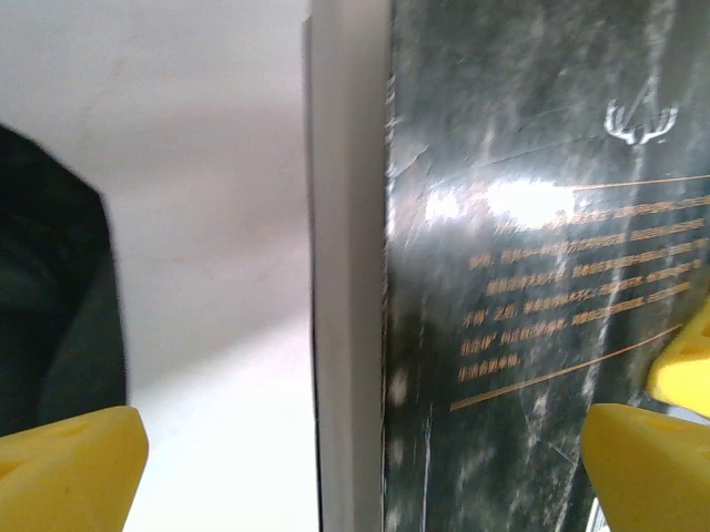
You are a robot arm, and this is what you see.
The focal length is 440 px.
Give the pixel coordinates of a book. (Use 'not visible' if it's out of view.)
<534, 277>
